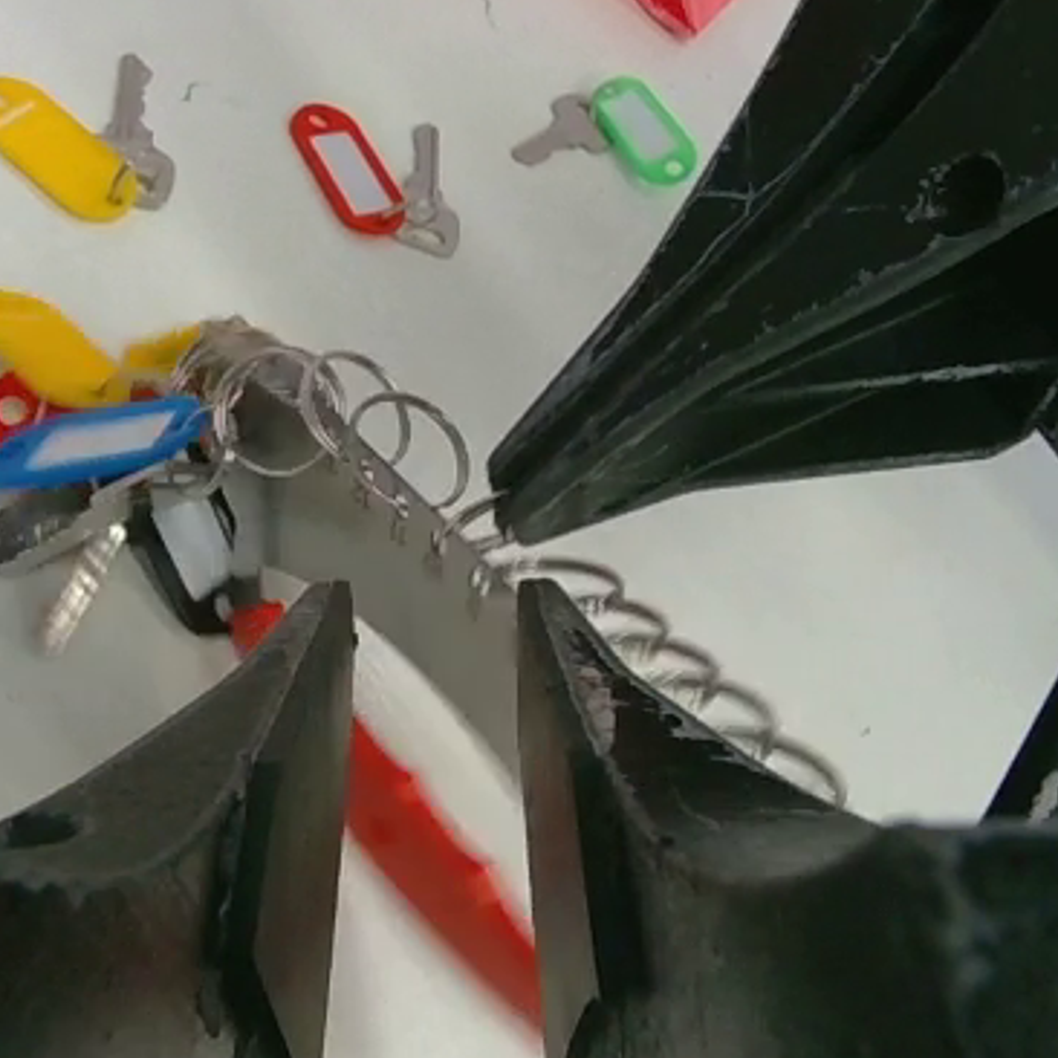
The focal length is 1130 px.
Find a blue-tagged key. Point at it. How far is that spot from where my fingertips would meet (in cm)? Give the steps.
Where the fingertips would meet: at (430, 603), depth ≈ 14.9 cm
Blue-tagged key: at (114, 443), depth ≈ 20.6 cm
Forward = object depth - fingertip depth = 20.6 - 14.9 = 5.7 cm
Right of the fingertips ≈ -5.9 cm
Down from the fingertips ≈ -2.2 cm
Distance = √(forward² + right² + down²) = √(5.7² + (-5.9)² + (-2.2)²) = 8.5 cm
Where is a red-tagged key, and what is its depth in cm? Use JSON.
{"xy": [351, 171], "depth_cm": 32.9}
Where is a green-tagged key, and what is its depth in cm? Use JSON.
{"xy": [651, 143], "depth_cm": 39.3}
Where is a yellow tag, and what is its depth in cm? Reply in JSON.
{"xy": [15, 114], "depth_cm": 28.0}
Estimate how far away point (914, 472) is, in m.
0.397
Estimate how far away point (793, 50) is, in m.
0.132
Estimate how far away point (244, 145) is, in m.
0.316
